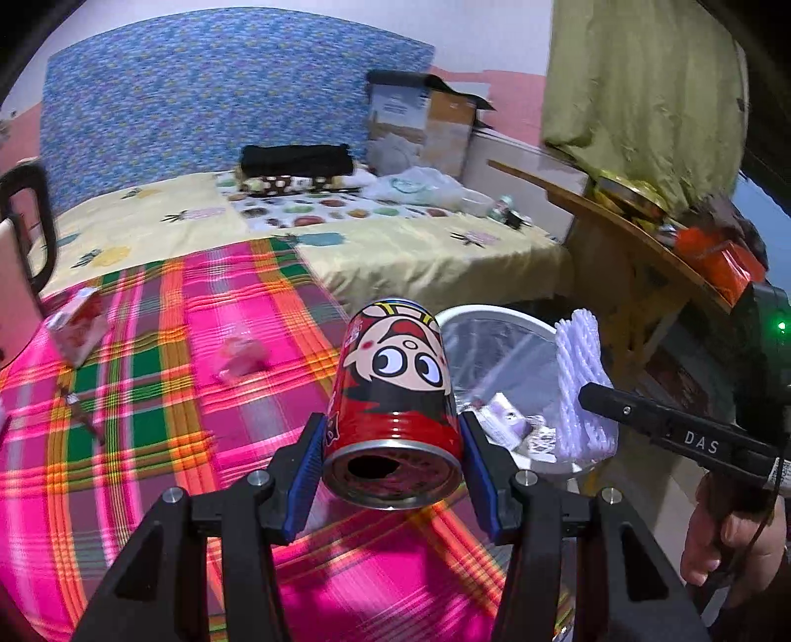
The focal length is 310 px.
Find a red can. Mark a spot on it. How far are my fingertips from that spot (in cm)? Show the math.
Where the fingertips would meet: at (390, 420), depth ≈ 13.1 cm
Red can: at (394, 437), depth ≈ 8.4 cm
Forward = object depth - fingertip depth = 8.4 - 13.1 = -4.7 cm
Right of the fingertips ≈ 0.1 cm
Down from the fingertips ≈ -0.7 cm
Distance = sqrt(forward^2 + right^2 + down^2) = sqrt((-4.7)^2 + 0.1^2 + (-0.7)^2) = 4.8 cm
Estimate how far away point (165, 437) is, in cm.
17.1
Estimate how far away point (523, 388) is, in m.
0.403
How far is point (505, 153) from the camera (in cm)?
109.1
